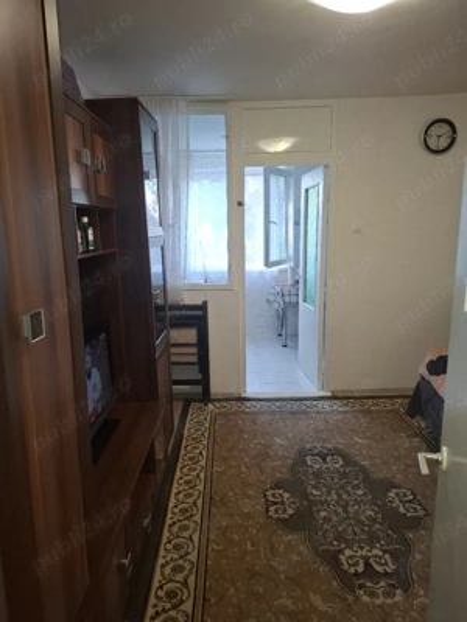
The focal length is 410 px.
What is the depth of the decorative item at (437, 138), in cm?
334.0
